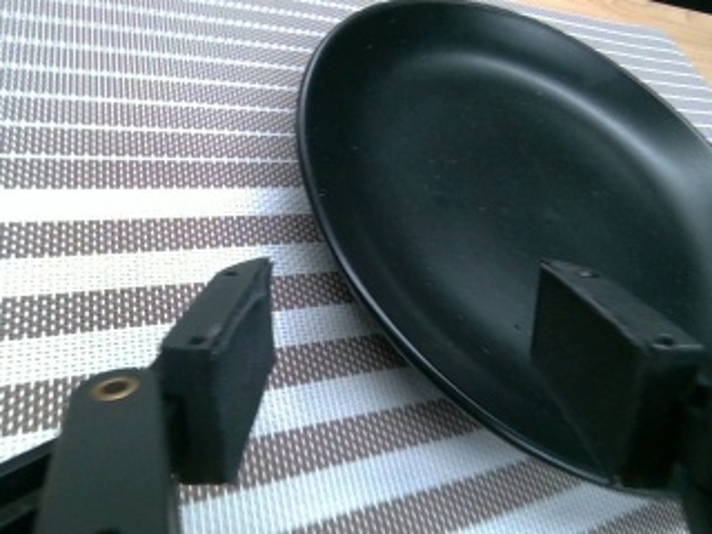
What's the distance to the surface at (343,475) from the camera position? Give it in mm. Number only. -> 124
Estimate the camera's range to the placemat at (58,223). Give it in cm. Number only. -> 13.3
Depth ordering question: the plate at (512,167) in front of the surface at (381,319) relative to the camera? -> no
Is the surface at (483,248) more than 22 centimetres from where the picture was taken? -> no
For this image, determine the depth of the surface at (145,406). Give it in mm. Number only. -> 61
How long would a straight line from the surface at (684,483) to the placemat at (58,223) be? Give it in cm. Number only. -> 15.1
